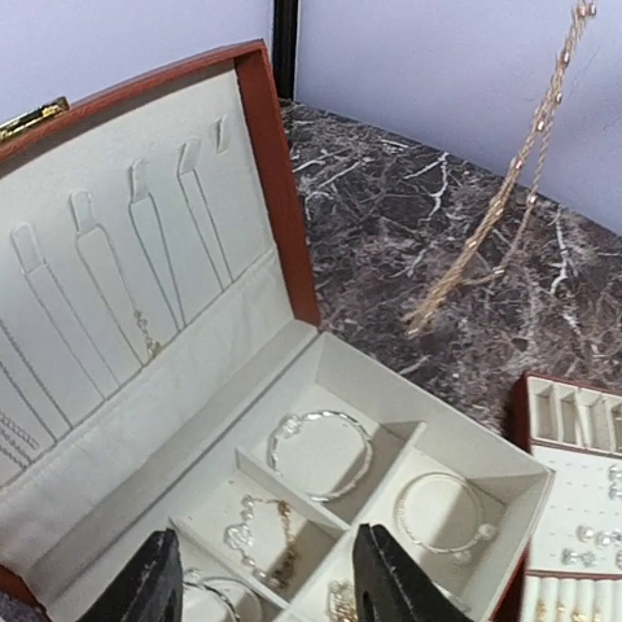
<question>If the gold clasp gets towed away from the middle of the image, which side goes last, right or left?</question>
<answer>Right.</answer>
<question>If a wipe transition reveals the image starting from the left edge, is the gripper revealed after or before the gold clasp?</question>
<answer>After.</answer>
